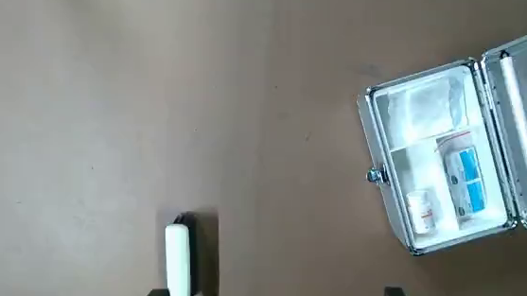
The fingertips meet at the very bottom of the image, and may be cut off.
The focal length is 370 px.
[INFO] gap fingertips the small white bottle: 40.5 cm.
